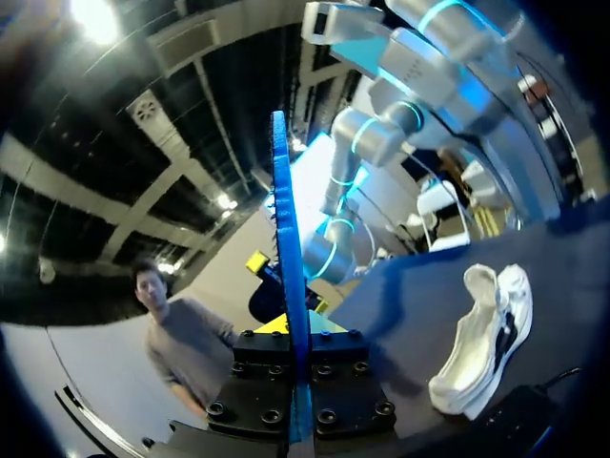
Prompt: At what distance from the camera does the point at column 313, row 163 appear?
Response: 1.96 metres

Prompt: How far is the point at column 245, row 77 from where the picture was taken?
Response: 3.09 metres

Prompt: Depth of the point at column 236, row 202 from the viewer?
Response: 6.06 metres

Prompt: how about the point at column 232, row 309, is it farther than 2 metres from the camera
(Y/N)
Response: Y

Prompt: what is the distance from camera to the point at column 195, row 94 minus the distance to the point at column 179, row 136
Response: -0.43 metres

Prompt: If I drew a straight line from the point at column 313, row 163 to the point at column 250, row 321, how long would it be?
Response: 2.04 metres

